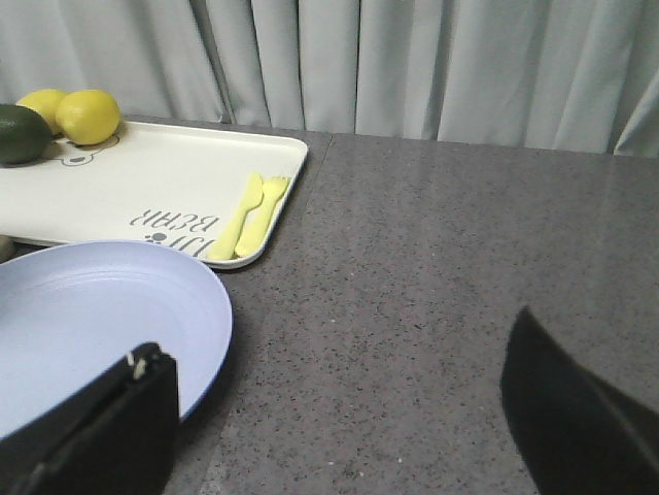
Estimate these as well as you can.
Question: What's the camera-distance offset of pixel (45, 295) beyond pixel (53, 462)? Measure in inches. A rough figure will do.
Answer: 14 inches more distance.

Question: Let me know the depth of pixel (250, 394). Measure in inches. A rough figure will do.
Answer: Looks like 14 inches.

Question: Tell me the distance from the camera to pixel (456, 380). Measure in inches. A rough figure will do.
Answer: It's about 14 inches away.

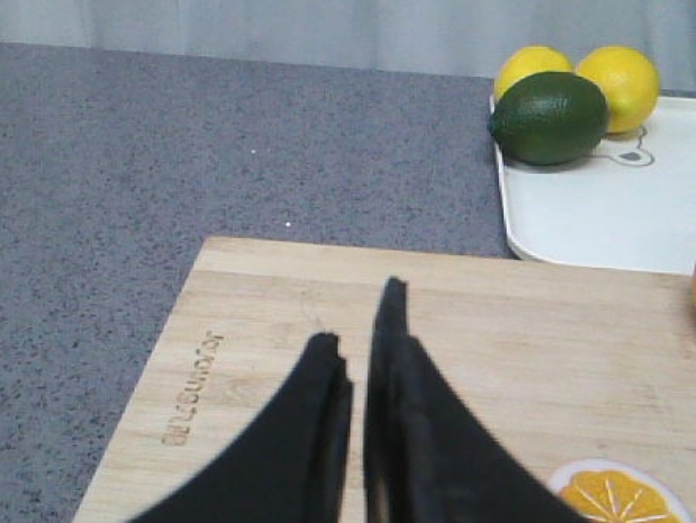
Question: What's the camera-distance offset of pixel (113, 132) beyond pixel (74, 318)? Measure in inches. A rough figure will do.
Answer: 7 inches more distance.

Question: Let me know the depth of pixel (394, 511). Measure in inches. A rough figure will do.
Answer: Looks like 4 inches.

Question: Tell me the distance from the camera to pixel (584, 118). Measure in inches. A rough figure will do.
Answer: It's about 21 inches away.

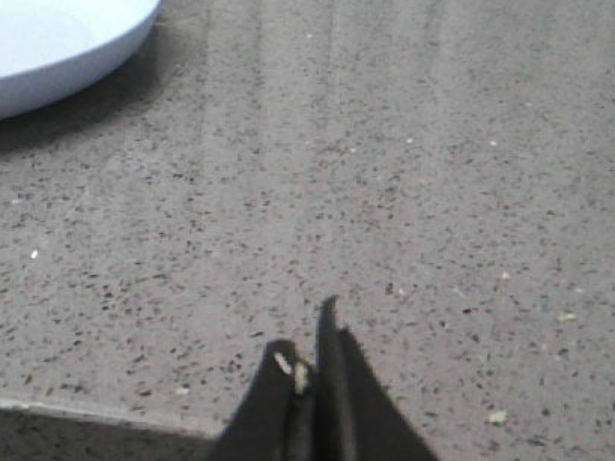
Question: What's the camera-distance offset of pixel (564, 66) beyond pixel (247, 433)? Measure in inches. A rough figure will do.
Answer: 11 inches more distance.

Question: Let me know the depth of pixel (247, 451). Measure in inches. A rough figure will do.
Answer: Looks like 3 inches.

Question: Tell me the distance from the camera to pixel (217, 277). Measure in inches. A rough figure will do.
Answer: It's about 9 inches away.

